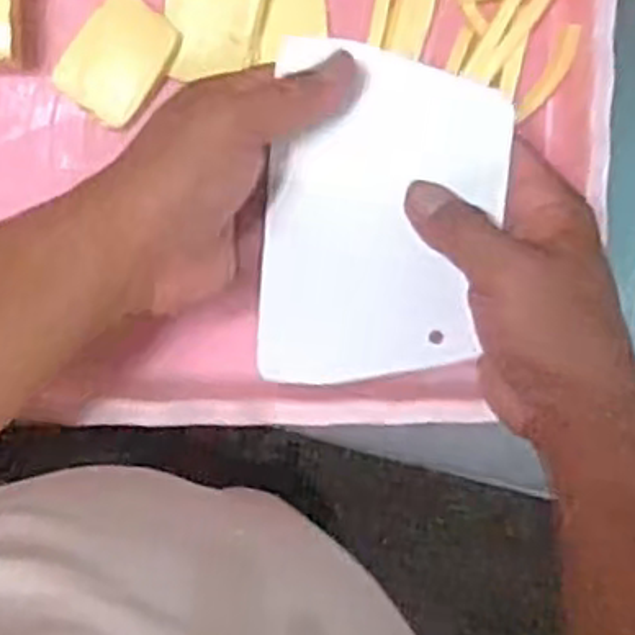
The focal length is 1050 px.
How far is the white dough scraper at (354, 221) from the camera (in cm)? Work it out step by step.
Endpoints: (361, 44), (361, 384)
Actual size ≈ 15.0 cm
Apparent size = 384 − 44 = 340 px
Distance = focal length × actual size / apparent size = 1050 × 15.0 / 340 = 46.3 cm
